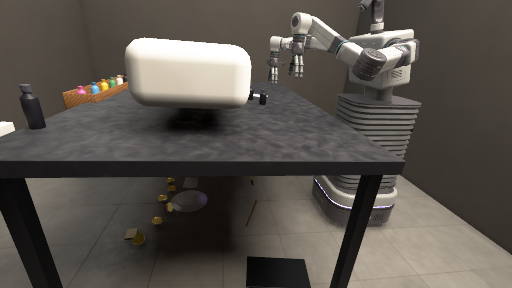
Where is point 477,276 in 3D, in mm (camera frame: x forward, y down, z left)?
(1271, 729, -1218)

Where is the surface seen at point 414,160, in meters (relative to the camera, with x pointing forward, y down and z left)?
(2.160, 0.154, -1.481)

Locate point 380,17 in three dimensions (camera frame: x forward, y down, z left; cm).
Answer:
(126.1, -69.0, -67.9)

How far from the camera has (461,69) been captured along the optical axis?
1.751 m

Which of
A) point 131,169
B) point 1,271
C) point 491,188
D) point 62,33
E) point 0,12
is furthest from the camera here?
point 62,33

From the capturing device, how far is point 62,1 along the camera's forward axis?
2.298m

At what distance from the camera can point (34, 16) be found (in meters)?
1.954

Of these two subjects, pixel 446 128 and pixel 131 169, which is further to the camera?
pixel 446 128

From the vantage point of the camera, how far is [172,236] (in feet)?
4.506

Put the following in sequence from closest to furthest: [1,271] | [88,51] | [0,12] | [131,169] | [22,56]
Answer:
[131,169], [1,271], [0,12], [22,56], [88,51]

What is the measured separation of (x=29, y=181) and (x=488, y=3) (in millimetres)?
3558

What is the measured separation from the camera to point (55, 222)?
1407mm

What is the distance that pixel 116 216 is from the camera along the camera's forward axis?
1.493 m

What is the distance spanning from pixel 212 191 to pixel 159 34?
7.005 ft

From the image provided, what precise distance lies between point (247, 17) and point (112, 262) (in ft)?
9.279

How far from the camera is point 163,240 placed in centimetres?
134.1

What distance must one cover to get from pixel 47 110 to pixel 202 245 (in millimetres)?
1995

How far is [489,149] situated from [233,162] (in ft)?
6.169

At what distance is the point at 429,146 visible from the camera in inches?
79.06

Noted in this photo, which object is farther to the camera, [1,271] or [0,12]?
[0,12]

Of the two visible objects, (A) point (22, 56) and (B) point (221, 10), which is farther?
(B) point (221, 10)

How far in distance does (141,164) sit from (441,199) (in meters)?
2.265

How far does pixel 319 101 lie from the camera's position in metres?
3.433
